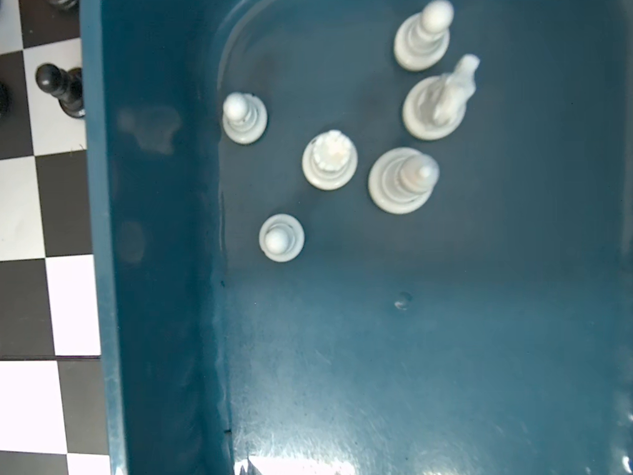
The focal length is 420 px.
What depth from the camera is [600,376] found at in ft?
0.525

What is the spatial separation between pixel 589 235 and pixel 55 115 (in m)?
0.180

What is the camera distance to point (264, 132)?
15.3cm

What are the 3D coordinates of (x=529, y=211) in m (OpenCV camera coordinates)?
(0.065, -0.007, 0.157)

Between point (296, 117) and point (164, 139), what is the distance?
5.0 cm

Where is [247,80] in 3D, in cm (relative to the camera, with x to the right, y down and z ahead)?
(-2.6, -5.2, 15.2)

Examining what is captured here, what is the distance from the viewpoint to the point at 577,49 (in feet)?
0.505

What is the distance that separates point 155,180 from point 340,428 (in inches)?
4.25

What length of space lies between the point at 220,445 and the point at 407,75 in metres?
0.141

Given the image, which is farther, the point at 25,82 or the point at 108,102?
the point at 25,82

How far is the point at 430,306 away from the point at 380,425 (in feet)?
0.146

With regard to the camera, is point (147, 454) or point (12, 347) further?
point (12, 347)

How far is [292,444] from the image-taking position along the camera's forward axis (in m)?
0.160

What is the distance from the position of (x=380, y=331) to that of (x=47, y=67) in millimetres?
136

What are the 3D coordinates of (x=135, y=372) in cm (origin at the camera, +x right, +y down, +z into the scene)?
(-4.7, 3.3, 10.1)

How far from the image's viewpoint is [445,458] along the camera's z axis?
162mm

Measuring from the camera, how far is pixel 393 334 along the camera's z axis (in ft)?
0.520

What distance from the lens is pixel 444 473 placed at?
162 mm

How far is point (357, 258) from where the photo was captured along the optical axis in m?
0.157

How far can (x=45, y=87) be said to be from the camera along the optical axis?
0.114 m
